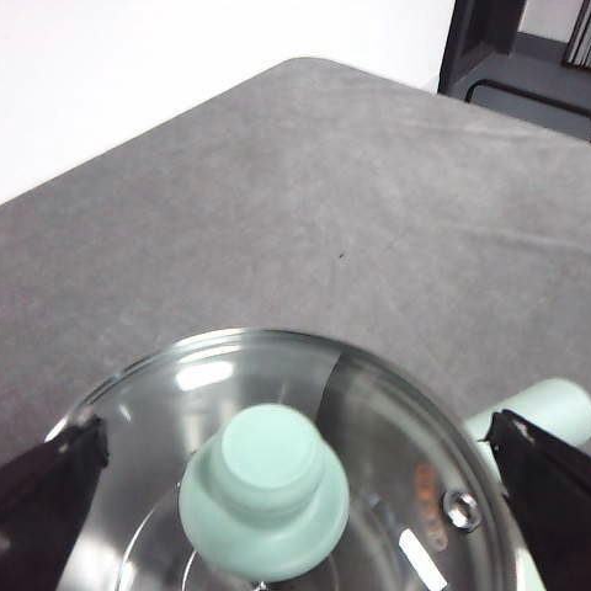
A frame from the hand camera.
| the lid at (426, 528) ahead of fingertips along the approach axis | 1.6 in |
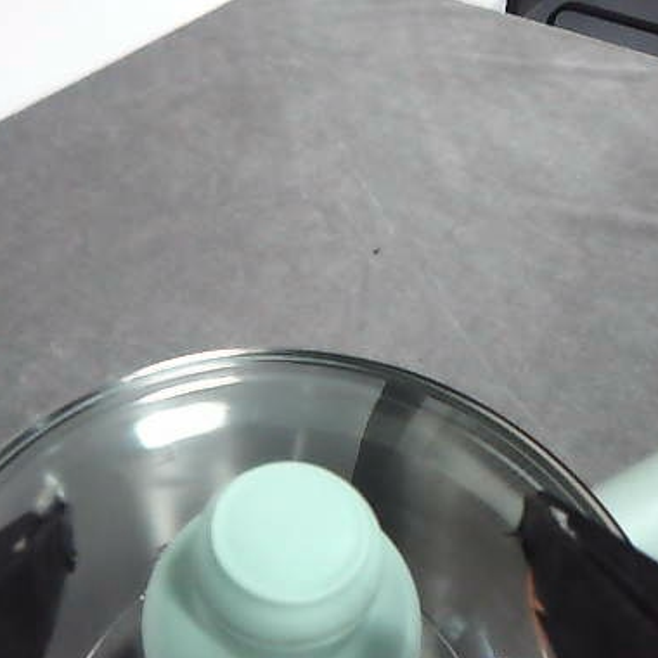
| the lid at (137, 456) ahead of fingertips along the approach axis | 2.6 in |
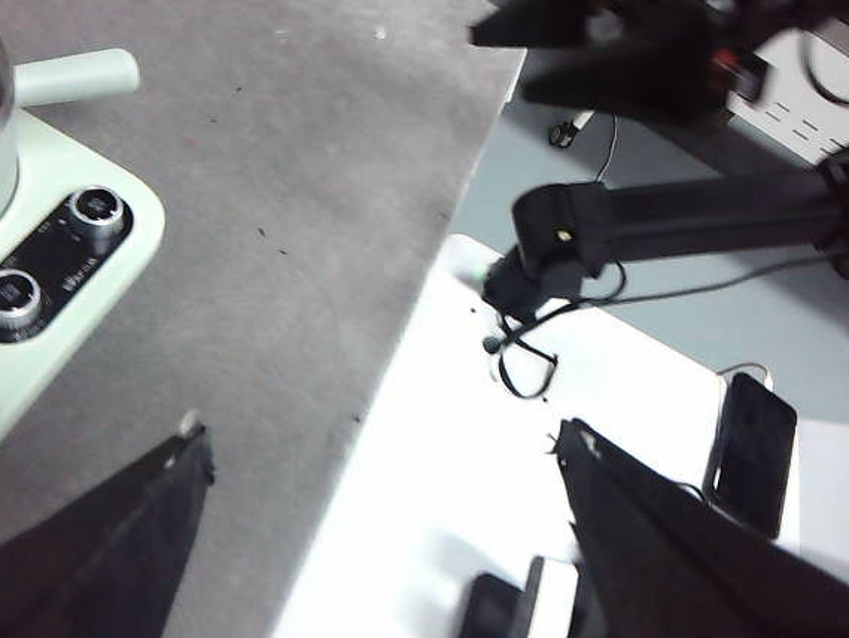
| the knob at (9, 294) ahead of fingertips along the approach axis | 11.0 in |
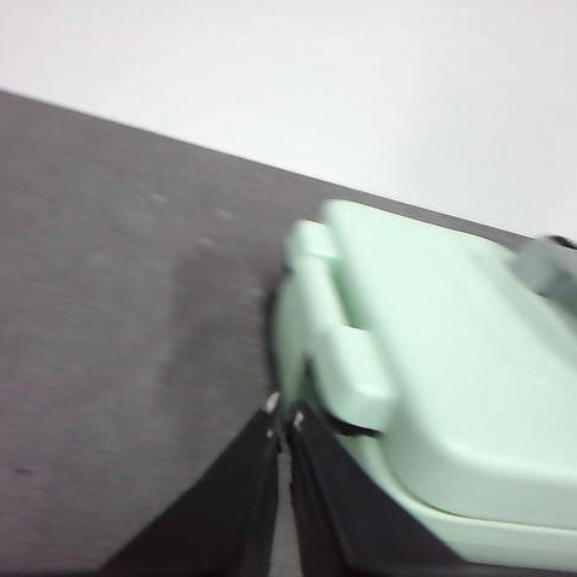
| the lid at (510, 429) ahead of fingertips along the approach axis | 3.6 in |
